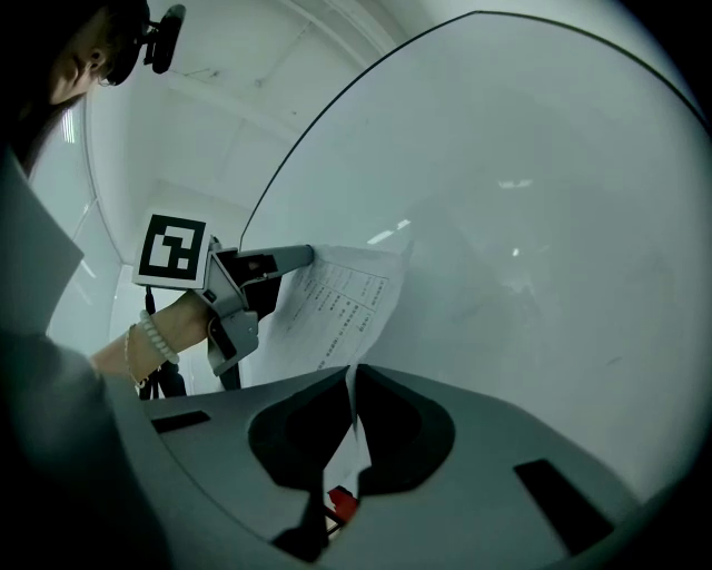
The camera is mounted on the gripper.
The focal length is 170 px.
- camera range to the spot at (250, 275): 163 mm
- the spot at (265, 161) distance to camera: 2016 mm
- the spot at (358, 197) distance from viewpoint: 187 mm
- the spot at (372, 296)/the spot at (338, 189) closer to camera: the spot at (372, 296)
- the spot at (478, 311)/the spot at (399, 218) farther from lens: the spot at (399, 218)
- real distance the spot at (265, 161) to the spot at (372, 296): 2955 mm
